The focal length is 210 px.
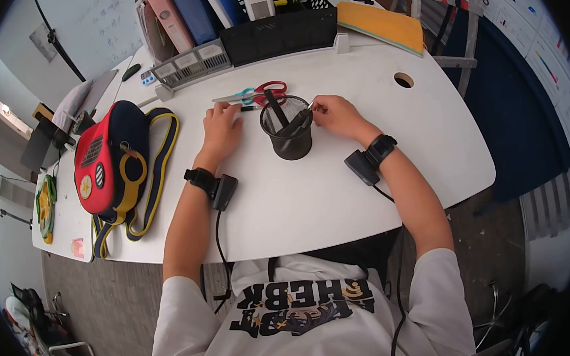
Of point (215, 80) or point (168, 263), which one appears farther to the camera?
point (215, 80)

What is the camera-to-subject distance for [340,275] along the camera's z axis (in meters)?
0.353

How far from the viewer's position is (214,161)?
0.358 metres

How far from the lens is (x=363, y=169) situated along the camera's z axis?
0.352 m

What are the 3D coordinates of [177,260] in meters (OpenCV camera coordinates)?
(-0.180, 0.143, 0.292)

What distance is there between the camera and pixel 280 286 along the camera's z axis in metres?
0.352

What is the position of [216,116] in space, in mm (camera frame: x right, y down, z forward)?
(-142, -127, 395)

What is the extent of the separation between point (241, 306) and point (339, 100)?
41.1cm

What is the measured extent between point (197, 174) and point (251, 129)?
16.0 cm

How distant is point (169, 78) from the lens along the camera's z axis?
483 millimetres

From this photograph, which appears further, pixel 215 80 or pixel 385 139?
pixel 215 80

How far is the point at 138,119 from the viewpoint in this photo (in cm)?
43.3

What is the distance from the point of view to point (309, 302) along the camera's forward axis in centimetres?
31.5

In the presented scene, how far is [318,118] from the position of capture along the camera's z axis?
384 mm

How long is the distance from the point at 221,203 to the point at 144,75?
56.2 cm

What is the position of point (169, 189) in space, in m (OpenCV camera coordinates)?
(-0.265, 0.029, 0.420)

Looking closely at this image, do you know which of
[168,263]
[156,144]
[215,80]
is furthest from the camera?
[215,80]

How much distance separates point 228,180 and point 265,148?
0.337 ft

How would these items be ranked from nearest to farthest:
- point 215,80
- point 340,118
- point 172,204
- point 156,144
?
point 340,118, point 172,204, point 156,144, point 215,80

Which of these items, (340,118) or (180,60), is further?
(180,60)

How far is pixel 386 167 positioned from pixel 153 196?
50.0 cm

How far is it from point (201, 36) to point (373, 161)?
19.83 inches

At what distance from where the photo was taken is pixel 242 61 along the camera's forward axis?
50.3 centimetres
